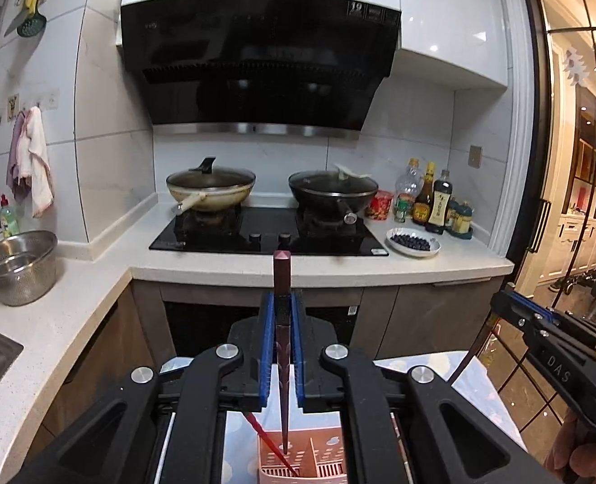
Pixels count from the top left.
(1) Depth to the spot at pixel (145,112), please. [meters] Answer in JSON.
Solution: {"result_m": 0.935}
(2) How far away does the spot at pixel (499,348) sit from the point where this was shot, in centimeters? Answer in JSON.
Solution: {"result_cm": 113.6}
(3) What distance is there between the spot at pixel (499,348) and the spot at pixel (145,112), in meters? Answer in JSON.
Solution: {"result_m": 2.076}
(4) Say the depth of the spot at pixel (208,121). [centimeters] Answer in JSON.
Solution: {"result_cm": 100.9}
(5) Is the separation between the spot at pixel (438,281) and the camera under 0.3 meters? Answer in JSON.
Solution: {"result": false}
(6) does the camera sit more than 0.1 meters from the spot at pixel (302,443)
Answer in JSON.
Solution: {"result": true}
